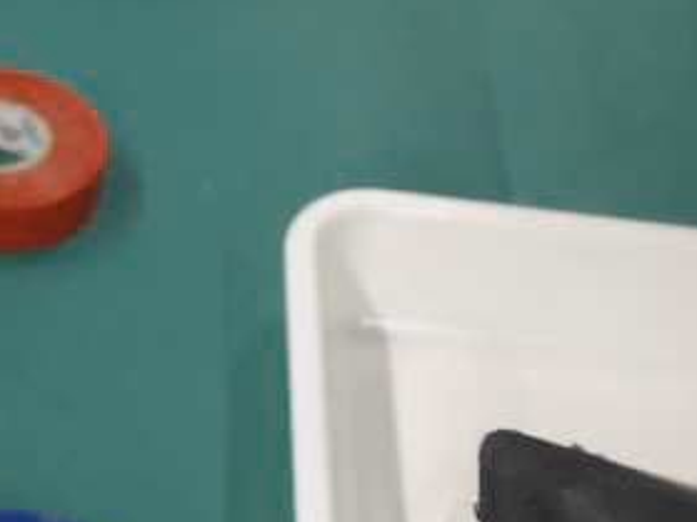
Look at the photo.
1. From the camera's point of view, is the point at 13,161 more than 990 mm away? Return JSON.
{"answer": false}
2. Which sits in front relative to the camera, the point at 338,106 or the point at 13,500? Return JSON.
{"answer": "point at 13,500"}
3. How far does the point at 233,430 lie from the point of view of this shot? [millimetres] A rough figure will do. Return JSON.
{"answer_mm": 474}
